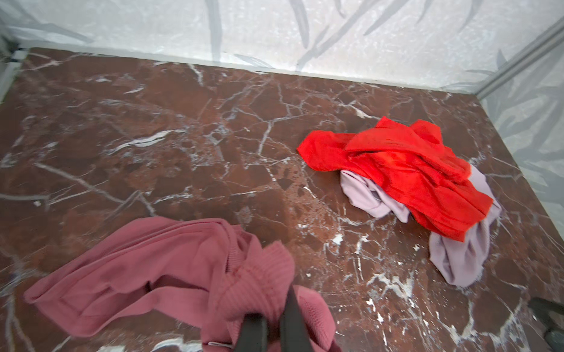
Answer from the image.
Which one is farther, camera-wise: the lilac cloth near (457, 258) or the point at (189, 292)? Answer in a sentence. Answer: Measured from the camera, the farther of the lilac cloth near (457, 258) and the point at (189, 292) is the lilac cloth near (457, 258).
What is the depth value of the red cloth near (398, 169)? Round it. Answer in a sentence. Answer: The camera sees the red cloth near (398, 169) at a depth of 34 cm.
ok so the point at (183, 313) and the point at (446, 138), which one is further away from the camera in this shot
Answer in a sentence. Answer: Given the point at (183, 313) and the point at (446, 138), the farther one from the lens is the point at (446, 138).
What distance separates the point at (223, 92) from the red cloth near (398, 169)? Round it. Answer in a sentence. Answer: From the point at (223, 92) to the red cloth near (398, 169) it is 36 cm.
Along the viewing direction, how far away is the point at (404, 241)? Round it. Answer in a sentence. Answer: Judging by eye, the point at (404, 241) is 38 cm from the camera.
